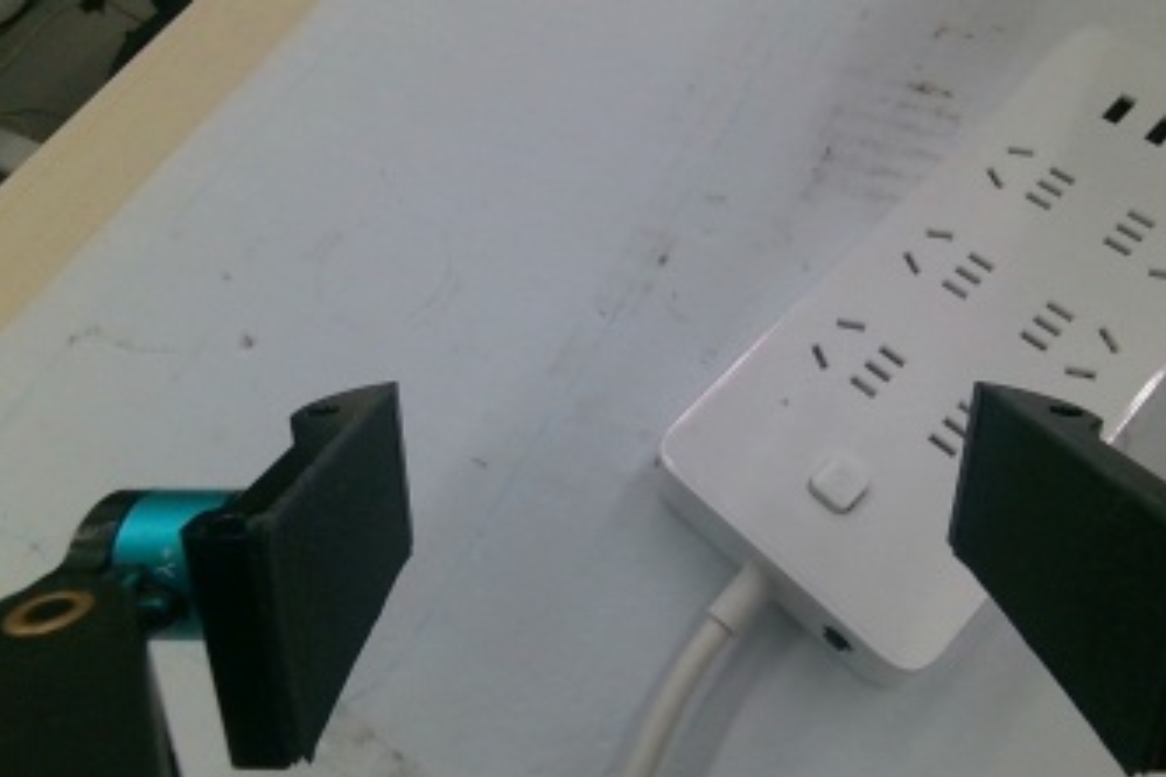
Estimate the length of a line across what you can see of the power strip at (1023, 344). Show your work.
True size ~ 8.4 cm
Edge pixels: (879, 228), (1121, 423)
Size in pixels = sqrt((1121 - 879)**2 + (423 - 228)**2) = 311 px
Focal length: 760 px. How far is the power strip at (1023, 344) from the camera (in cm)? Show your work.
Depth = focal length * true size / size in pixels = 760 * 8.4 / 311 = 20.5 cm
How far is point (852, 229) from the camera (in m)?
0.262
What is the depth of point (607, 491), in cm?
22.9
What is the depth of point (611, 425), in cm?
23.9
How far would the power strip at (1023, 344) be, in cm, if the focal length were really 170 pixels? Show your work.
Depth = focal length * true size / size in pixels = 170 * 8.4 / 311 = 4.6 cm
